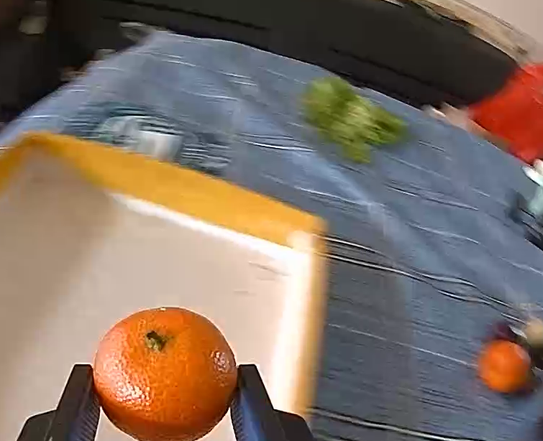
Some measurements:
Query: Calculate the distance from the yellow-rimmed tray @ (168,184) to pixel (303,256).
Result: ~11.0 cm.
Query: How far away does pixel (303,256) sit from the point where this was shot?
Result: ~31.2 cm.
Query: Need depth of pixel (362,421) from the camera.
Result: ~23.9 cm.
Query: How far into the scene is the yellow-rimmed tray @ (168,184), counting from the camera?
Result: ~31.5 cm.
